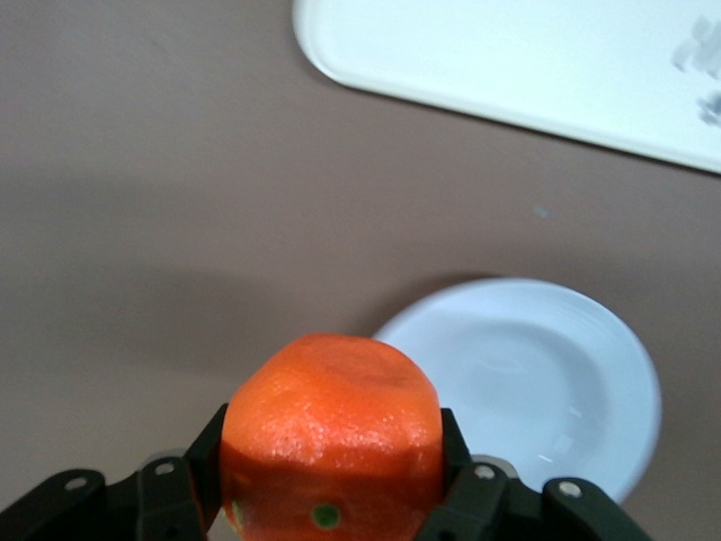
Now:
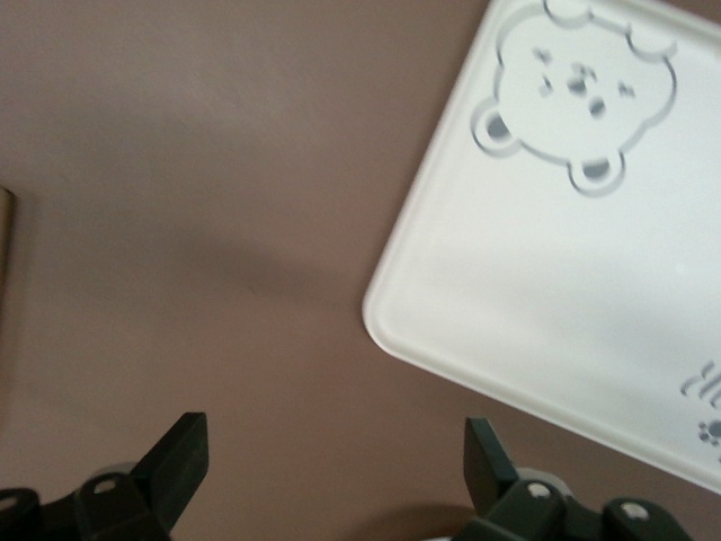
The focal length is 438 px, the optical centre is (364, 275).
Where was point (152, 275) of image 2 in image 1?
[23, 54]
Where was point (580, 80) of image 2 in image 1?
out of view
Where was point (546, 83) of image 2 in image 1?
out of view
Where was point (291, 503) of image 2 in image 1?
[263, 318]
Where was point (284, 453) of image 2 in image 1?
[241, 256]
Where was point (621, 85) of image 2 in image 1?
out of view
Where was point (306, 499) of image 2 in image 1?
[280, 309]
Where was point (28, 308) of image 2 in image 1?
out of view
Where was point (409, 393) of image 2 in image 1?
[370, 141]
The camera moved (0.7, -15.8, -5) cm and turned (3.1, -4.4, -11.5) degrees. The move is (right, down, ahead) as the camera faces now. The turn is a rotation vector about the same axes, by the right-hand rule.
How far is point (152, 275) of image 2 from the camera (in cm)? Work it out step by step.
Same point in image 1: (23, 54)
Lens distortion: small
Corrected for the turn = (23, 54) rotated by (-3.1, 4.4, 11.5) degrees = (126, 38)
Parallax in y = 38 - 275 = -237 px
Pixels from centre = 38 - 275 = -237 px
Depth = (focal length × move down - pixels from centre × move ahead) / parallax = (438 × (-15.8) - (-237) × (-5)) / (-237) = (-6920.4 - 1185) / (-237) = -8105.4 / (-237) = 34.2 cm
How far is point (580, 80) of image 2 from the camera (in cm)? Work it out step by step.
Same point in image 1: out of view, so can't triangulate
Depth by eye ≈ 27.7 cm
